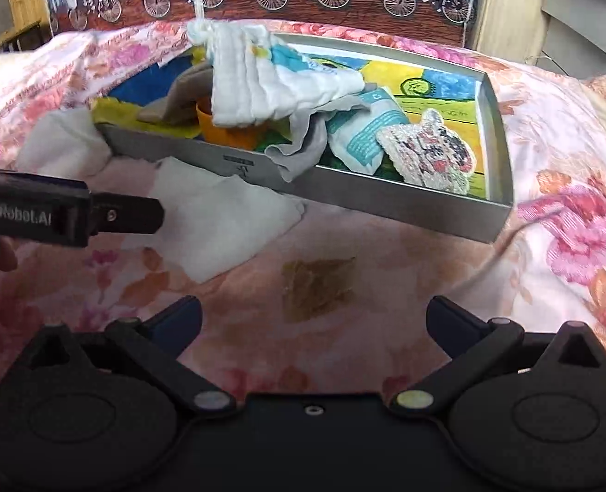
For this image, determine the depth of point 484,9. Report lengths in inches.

27.8 in

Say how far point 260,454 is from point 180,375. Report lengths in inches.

1.2 in

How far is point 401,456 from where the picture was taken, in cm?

4.6 cm

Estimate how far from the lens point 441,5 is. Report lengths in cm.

72.2 cm

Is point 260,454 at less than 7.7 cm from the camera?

yes

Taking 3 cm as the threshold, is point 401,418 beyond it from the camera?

yes

